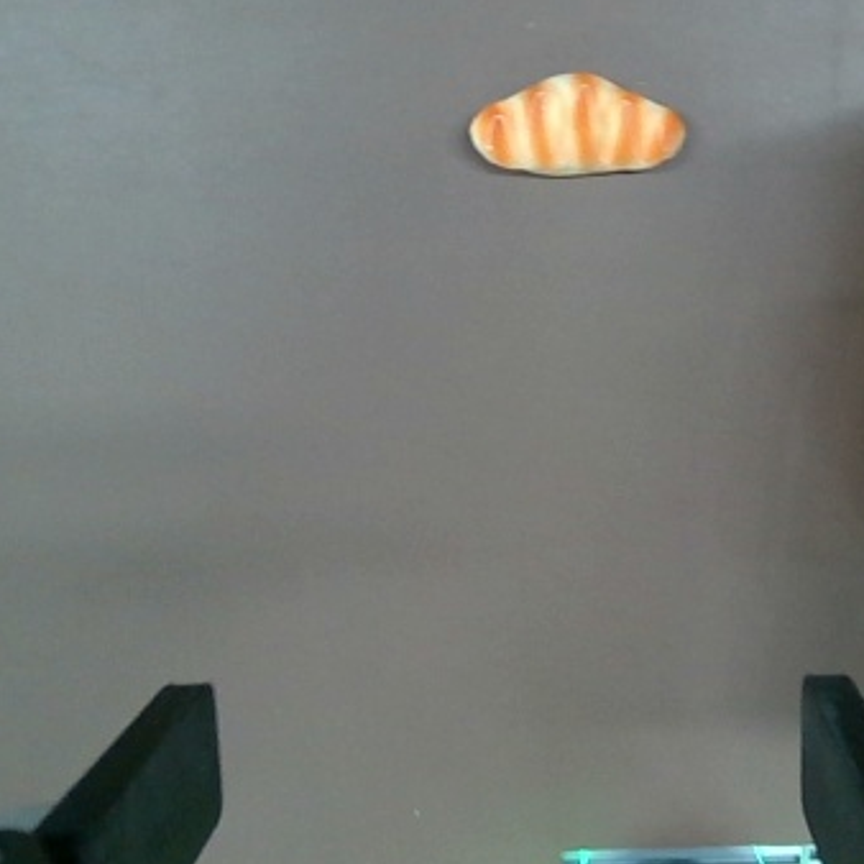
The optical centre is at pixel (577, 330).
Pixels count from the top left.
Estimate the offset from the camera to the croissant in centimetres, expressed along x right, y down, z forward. (-0.3, -13.0, 62.1)
